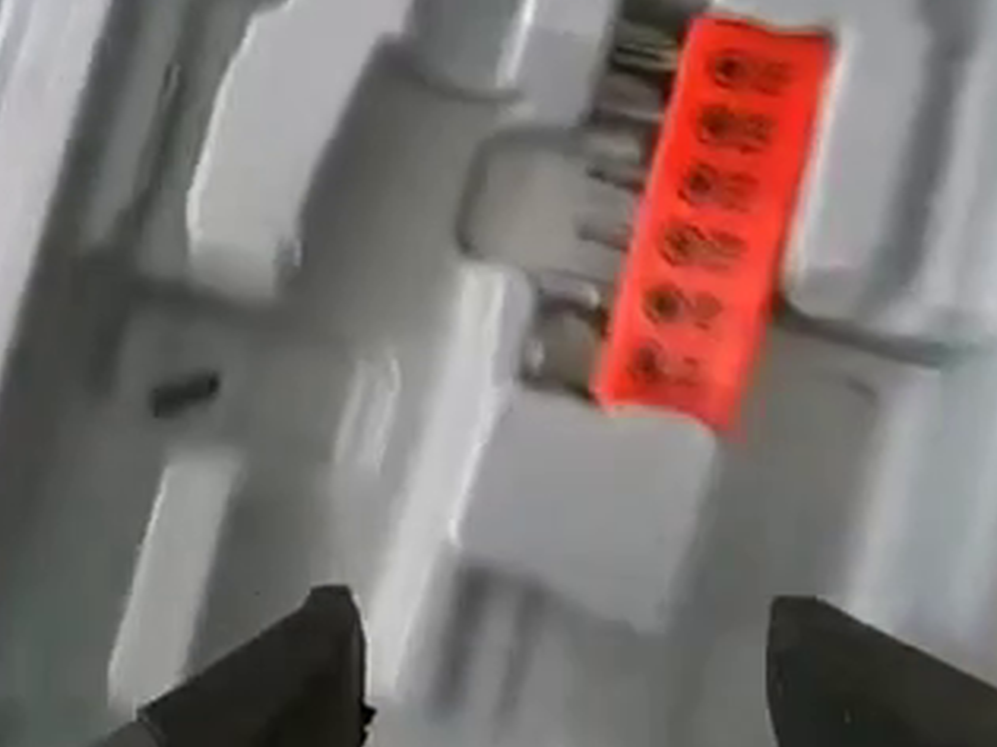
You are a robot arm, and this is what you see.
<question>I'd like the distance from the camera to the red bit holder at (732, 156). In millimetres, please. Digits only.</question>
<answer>126</answer>
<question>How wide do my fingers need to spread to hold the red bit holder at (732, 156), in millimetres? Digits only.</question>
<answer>18</answer>
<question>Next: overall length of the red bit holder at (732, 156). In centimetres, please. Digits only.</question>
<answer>5.0</answer>
